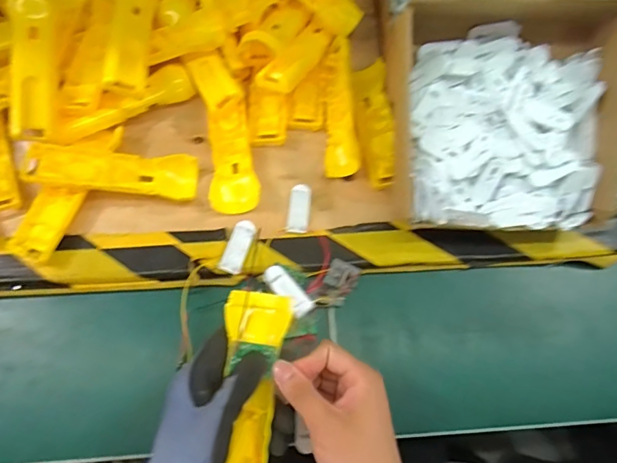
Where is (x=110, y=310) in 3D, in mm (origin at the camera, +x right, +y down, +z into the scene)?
(-202, 81, 436)

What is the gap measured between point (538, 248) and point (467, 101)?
0.173 meters

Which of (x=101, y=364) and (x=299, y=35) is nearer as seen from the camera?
(x=101, y=364)

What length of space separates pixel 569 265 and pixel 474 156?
167mm

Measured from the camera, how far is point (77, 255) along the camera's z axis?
0.433 m

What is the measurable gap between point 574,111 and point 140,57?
0.449m

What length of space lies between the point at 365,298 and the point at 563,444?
90.1 centimetres

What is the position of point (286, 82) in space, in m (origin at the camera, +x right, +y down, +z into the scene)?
(-0.023, -0.159, 0.457)

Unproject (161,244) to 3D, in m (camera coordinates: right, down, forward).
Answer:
(-0.152, 0.014, 0.442)

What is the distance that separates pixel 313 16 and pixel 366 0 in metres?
0.092

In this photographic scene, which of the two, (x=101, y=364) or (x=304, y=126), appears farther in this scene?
(x=304, y=126)

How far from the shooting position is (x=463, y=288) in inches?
17.60

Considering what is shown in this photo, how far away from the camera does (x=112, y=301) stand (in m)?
0.438

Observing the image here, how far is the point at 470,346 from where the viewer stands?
0.428 m

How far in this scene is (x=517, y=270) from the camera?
45.5cm

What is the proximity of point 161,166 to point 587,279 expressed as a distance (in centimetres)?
46.8

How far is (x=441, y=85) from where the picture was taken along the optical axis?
0.424 m

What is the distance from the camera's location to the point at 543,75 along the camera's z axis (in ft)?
1.383

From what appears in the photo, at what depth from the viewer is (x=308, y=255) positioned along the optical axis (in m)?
0.446

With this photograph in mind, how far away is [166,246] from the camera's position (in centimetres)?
44.1
